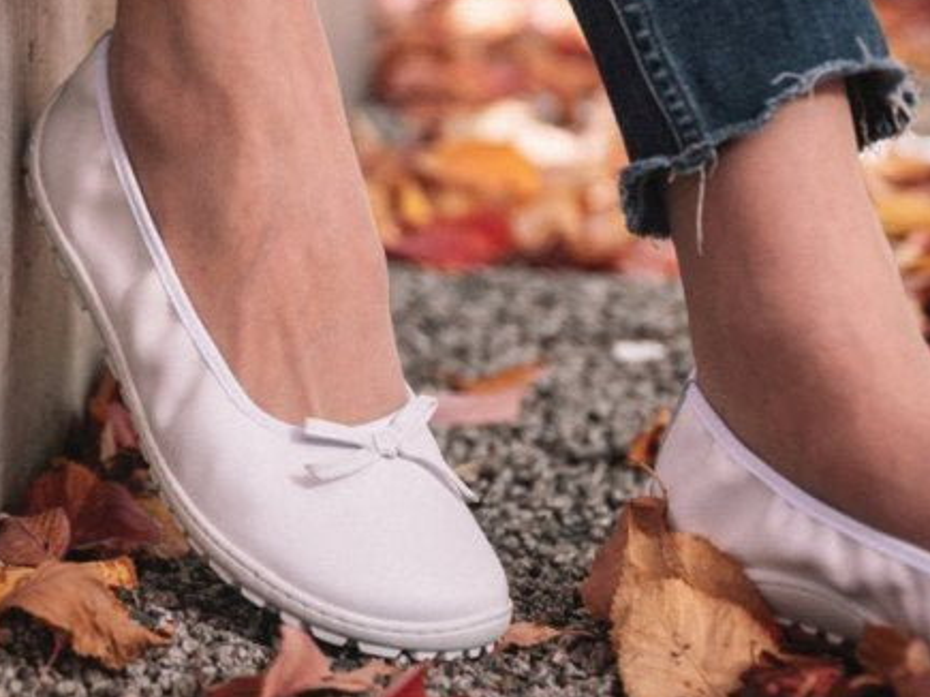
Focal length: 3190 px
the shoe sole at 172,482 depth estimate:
1.068 metres
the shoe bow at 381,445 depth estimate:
1.055 metres
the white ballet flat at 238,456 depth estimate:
1.052 metres
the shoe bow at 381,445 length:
0.061 metres
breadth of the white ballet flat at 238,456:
0.087 metres
